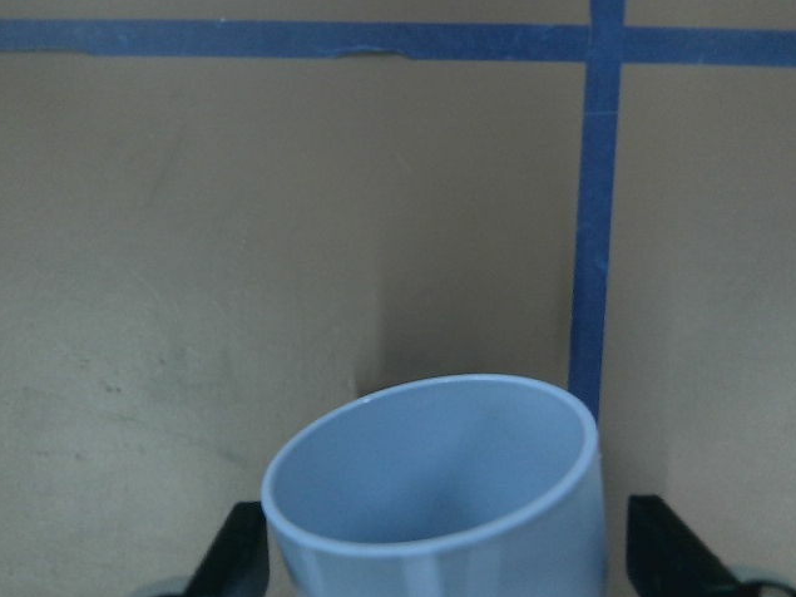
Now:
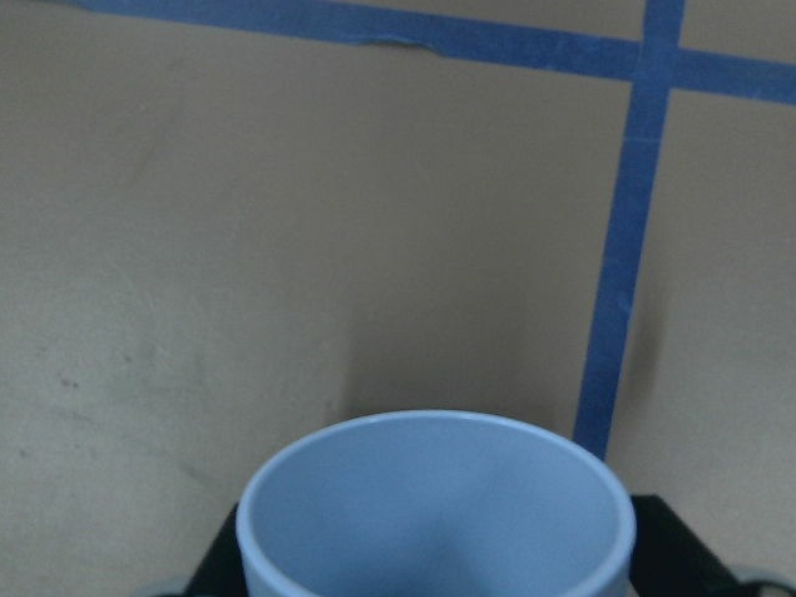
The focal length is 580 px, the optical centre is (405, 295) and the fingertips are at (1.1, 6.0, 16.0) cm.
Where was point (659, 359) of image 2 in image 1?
[639, 309]
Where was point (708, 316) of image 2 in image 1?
[679, 266]
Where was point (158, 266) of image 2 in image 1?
[180, 276]
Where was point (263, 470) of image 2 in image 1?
[282, 452]
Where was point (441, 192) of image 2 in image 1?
[424, 181]
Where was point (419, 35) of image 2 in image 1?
[389, 43]
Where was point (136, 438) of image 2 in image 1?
[177, 432]
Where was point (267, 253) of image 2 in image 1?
[275, 254]
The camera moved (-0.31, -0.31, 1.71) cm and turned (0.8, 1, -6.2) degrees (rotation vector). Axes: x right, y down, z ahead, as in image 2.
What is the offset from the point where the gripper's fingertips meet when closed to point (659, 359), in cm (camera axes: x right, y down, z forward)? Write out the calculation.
In image 1: (639, 309)
Lens distortion: small
Without the rotation = (639, 309) rotated by (-0.8, -1, 6.2) degrees = (624, 341)
Disparity in x = 624 - 659 = -35 px
Pixels from centre = 624 - 405 = 219 px
Depth = (focal length * move right - pixels from centre * move ahead) / disparity = (580 * (-0.31) - 219 * 1.71) / (-35) = (-179.8 - 374.49) / (-35) = -554.29 / (-35) = 15.8 cm
Right of the camera = (x - centre x) * depth / focal length = (659 - 405) * 15.8 / 580 = 6.9 cm
Down from the camera = (y - centre y) * depth / focal length = (359 - 295) * 15.8 / 580 = 1.7 cm
From the fingertips = (right, down, depth) - fingertips = (6.9, 1.7, 15.8) - (1.1, 6.0, 16.0) = (5.8, -4.3, -0.2) cm
Would the fingertips close on that exact spot? no
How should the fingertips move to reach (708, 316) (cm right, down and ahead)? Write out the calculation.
In image 1: (679, 266)
Lens distortion: small
Without the rotation = (679, 266) rotated by (-0.8, -1, 6.2) degrees = (668, 303)
Disparity in x = 668 - 708 = -40 px
Pixels from centre = 668 - 405 = 263 px
Depth = (focal length * move right - pixels from centre * move ahead) / disparity = (580 * (-0.31) - 263 * 1.71) / (-40) = (-179.8 - 449.73) / (-40) = -629.53 / (-40) = 15.7 cm
Right of the camera = (x - centre x) * depth / focal length = (708 - 405) * 15.7 / 580 = 8.2 cm
Down from the camera = (y - centre y) * depth / focal length = (316 - 295) * 15.7 / 580 = 0.6 cm
From the fingertips = (right, down, depth) - fingertips = (8.2, 0.6, 15.7) - (1.1, 6.0, 16.0) = (7.1, -5.4, -0.3) cm
Would the fingertips close on that exact spot? no
